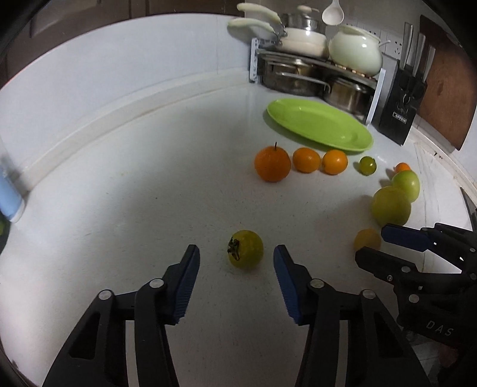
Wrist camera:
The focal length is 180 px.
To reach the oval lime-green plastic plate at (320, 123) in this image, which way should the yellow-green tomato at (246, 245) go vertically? up
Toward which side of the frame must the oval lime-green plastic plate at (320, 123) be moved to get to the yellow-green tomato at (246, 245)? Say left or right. left
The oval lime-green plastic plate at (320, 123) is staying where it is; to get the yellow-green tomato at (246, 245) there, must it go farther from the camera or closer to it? farther
